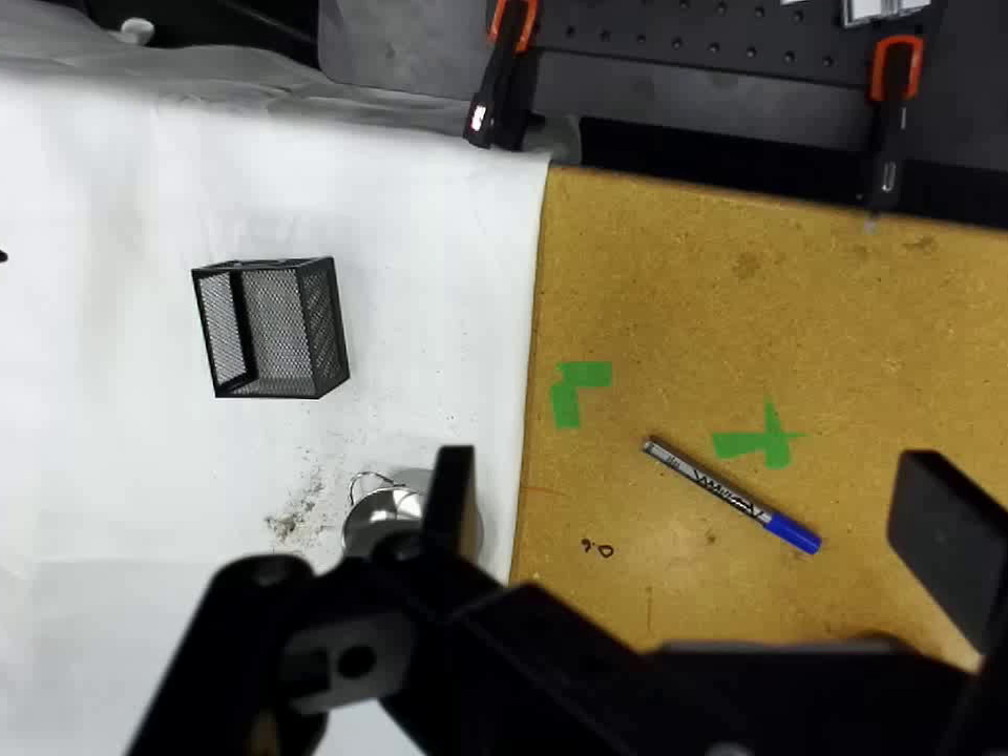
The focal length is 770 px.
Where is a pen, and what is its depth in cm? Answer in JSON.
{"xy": [776, 521], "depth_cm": 62.5}
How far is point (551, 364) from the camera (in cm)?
64.8
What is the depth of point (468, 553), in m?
0.130
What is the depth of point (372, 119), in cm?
63.6
